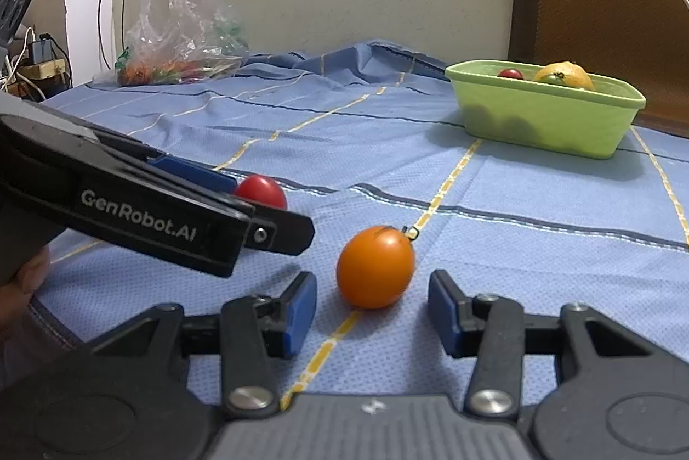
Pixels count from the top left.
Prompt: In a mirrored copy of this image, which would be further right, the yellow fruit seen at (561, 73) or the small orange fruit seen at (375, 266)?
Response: The small orange fruit.

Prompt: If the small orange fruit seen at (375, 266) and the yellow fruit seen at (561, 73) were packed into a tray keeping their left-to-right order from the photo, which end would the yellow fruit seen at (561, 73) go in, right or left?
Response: Right.

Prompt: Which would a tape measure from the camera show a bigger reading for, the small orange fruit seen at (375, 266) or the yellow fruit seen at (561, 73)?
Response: The yellow fruit.

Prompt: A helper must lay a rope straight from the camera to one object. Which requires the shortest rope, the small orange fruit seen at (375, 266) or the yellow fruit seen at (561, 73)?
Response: The small orange fruit.

